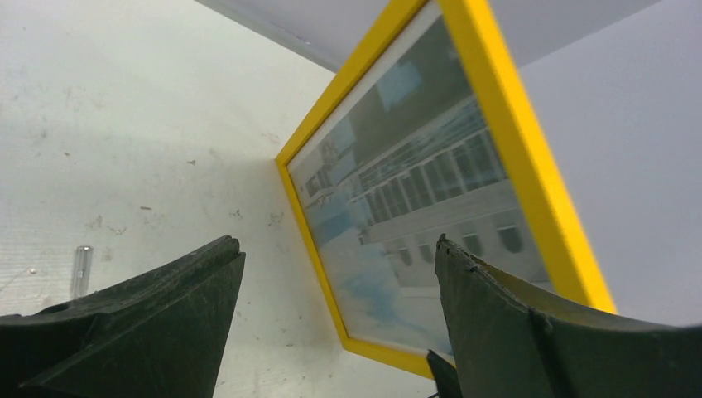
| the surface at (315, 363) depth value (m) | 0.555 |
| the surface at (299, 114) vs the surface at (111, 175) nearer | surface at (111, 175) |
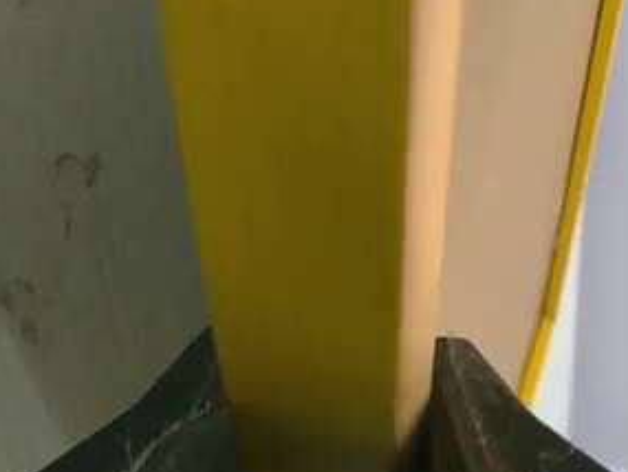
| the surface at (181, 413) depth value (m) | 0.101 |
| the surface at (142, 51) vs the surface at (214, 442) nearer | surface at (214, 442) |
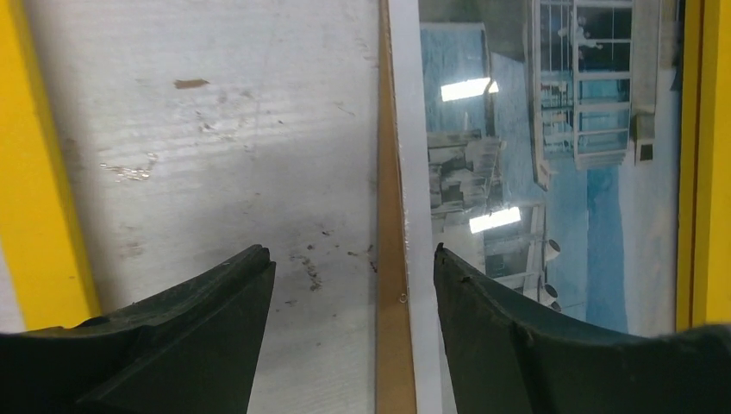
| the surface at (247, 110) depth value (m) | 0.156 |
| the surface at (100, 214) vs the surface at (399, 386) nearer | surface at (100, 214) |
